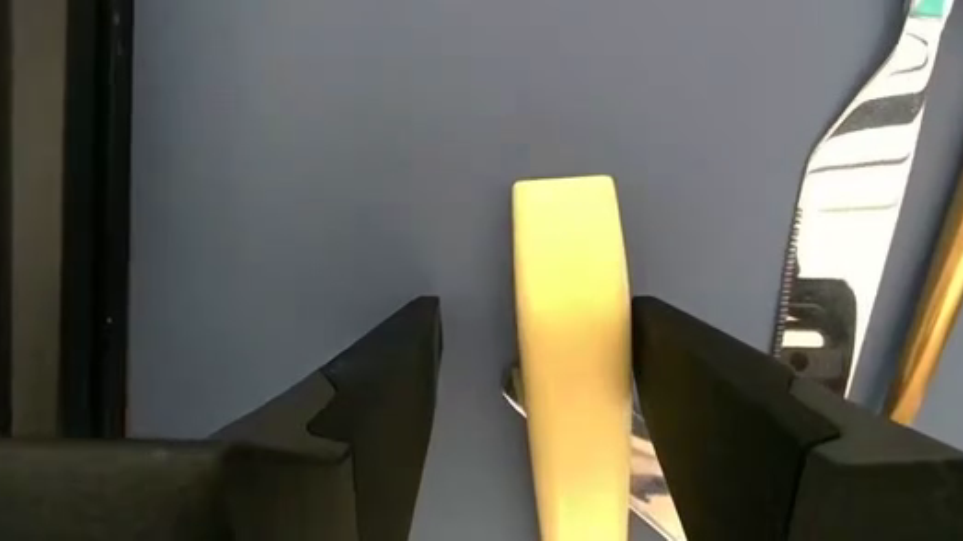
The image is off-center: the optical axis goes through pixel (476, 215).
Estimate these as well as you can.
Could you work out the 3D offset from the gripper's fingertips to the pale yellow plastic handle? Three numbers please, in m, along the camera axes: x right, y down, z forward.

(0.006, 0.001, -0.011)

